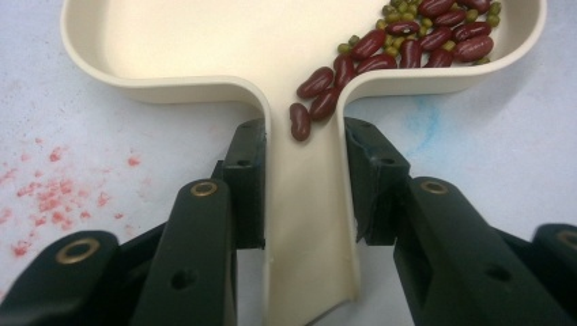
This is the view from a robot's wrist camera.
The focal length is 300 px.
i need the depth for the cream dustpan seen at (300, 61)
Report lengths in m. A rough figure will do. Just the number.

0.12

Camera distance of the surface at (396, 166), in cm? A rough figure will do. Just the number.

7

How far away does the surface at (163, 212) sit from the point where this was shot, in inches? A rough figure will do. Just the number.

4

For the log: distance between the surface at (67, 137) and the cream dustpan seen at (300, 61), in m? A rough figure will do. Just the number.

0.10

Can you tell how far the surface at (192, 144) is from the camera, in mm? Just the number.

116

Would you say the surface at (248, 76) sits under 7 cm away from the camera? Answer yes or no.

no

